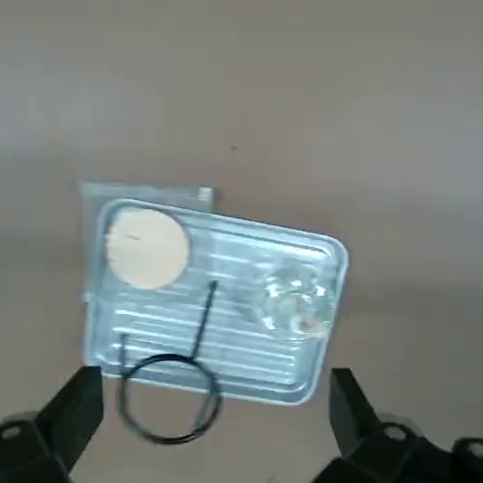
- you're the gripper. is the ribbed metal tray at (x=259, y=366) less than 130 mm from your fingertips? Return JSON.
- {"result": false}
